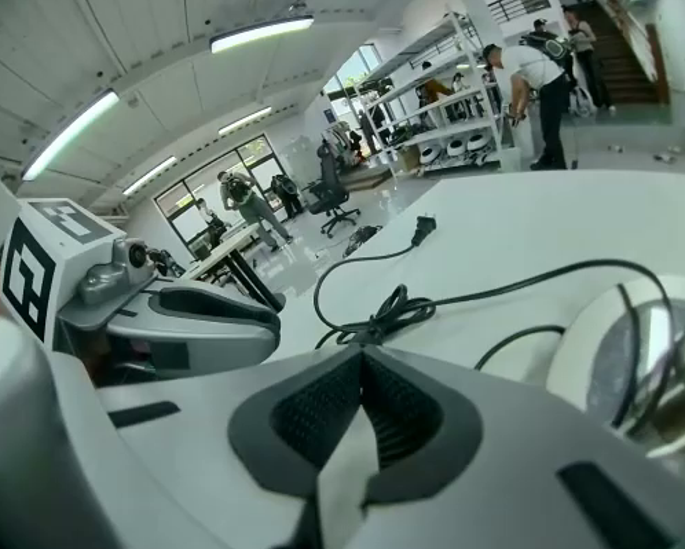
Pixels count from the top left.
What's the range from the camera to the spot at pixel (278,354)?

22.9 centimeters.

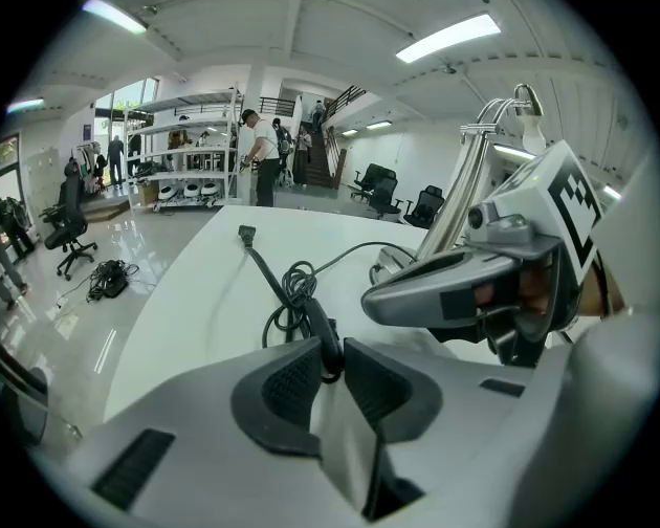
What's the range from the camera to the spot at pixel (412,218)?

275.7 centimeters.

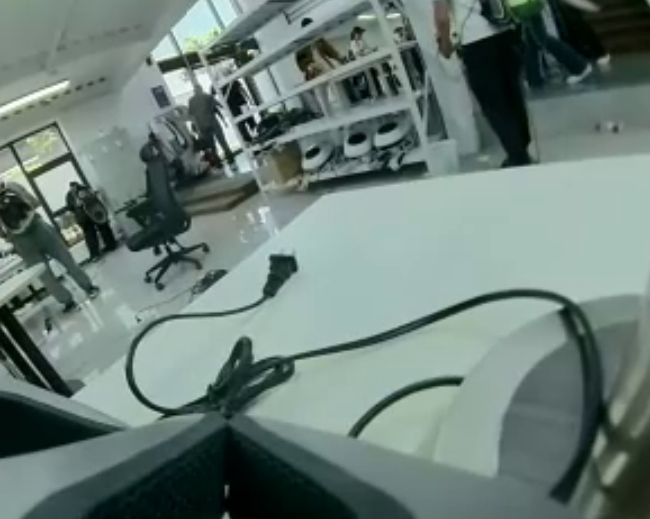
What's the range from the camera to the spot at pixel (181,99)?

450.0 centimeters.

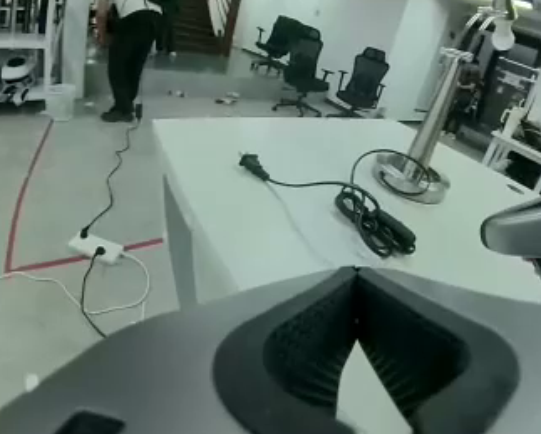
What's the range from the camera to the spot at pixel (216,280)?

25.6 centimeters.

